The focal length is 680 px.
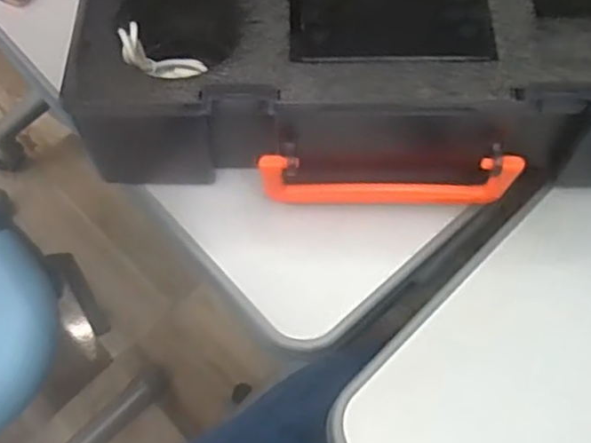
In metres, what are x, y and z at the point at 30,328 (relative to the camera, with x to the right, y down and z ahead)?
(-0.240, 0.097, 0.611)

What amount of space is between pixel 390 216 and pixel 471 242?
4.2 cm

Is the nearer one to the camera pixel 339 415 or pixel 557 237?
pixel 339 415

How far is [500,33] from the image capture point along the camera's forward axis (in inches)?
12.60

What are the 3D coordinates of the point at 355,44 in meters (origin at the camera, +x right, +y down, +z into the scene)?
(0.028, -0.084, 0.321)

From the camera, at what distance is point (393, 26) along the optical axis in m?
0.326

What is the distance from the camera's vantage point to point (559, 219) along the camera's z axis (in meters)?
0.362

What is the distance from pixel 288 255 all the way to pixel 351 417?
0.275 ft

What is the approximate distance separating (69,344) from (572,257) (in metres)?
0.720

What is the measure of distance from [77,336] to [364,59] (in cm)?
71.4

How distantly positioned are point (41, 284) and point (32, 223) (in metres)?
0.410

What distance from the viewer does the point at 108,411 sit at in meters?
0.880

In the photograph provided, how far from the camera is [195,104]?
30.1 cm

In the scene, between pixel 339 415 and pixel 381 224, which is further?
pixel 381 224

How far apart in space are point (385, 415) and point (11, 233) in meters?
0.461

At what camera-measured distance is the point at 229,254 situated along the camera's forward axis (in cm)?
34.4

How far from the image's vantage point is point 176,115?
300mm

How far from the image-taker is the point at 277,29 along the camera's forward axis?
1.057ft

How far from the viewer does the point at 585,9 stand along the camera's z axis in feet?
1.179

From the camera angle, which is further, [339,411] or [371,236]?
[371,236]

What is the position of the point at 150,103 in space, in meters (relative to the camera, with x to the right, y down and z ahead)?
(-0.065, -0.053, 0.298)
